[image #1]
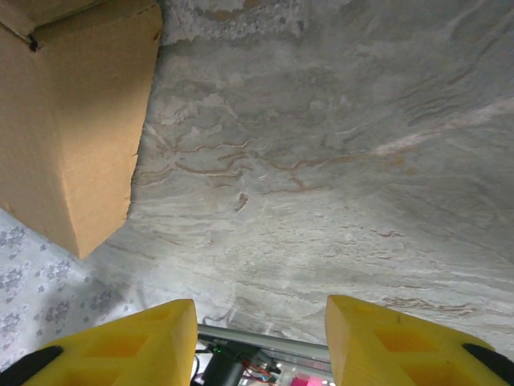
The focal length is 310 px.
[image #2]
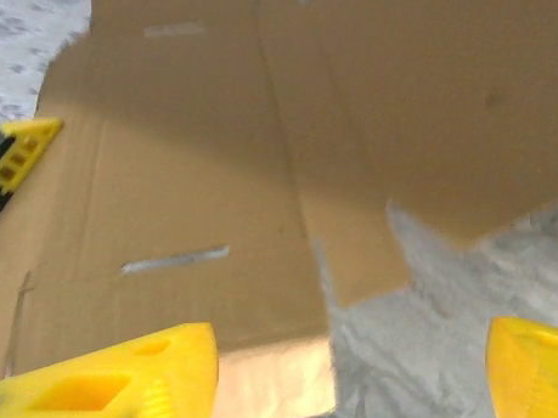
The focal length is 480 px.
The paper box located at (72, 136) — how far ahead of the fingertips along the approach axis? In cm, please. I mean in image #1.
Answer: The paper box located at (72, 136): 6.9 cm.
